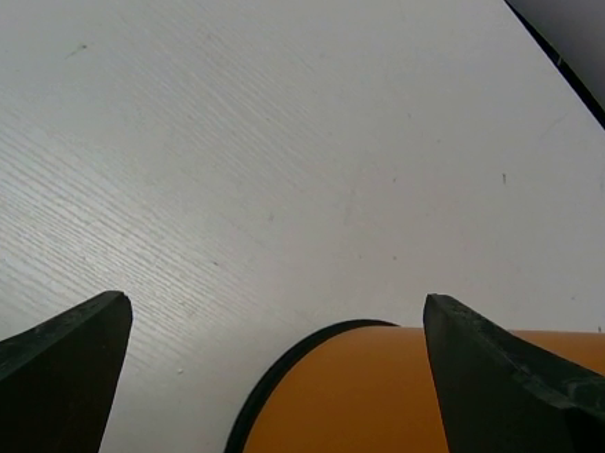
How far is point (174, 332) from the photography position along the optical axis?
32.0cm

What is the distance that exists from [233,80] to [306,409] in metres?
0.22

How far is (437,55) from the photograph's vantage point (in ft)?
1.59

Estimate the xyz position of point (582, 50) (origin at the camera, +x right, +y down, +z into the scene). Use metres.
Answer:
(0.313, -0.197, 0.612)

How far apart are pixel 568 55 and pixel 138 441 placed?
1.977ft

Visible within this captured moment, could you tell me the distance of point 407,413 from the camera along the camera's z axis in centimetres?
24.1

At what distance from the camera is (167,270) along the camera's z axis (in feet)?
1.06

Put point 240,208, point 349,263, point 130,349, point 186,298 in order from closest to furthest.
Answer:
point 130,349 → point 186,298 → point 240,208 → point 349,263

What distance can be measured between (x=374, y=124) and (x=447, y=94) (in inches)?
3.80

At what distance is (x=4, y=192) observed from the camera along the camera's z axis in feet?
0.93

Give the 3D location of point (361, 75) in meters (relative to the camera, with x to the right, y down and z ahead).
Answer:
(0.047, -0.120, 0.432)

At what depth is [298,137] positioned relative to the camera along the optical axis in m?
0.39

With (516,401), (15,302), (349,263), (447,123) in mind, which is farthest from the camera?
(447,123)

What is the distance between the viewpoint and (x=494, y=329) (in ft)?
0.37

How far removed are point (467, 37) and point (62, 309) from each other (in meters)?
0.42

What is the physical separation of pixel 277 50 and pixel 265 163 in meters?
0.09

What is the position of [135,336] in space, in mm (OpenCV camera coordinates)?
(-96, 63, 307)

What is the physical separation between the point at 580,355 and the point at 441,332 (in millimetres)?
96

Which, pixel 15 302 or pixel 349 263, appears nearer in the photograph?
pixel 15 302

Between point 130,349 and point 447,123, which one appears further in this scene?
point 447,123

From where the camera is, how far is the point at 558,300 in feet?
1.76

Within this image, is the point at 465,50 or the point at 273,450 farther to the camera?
the point at 465,50

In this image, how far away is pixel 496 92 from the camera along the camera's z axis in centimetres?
52.6
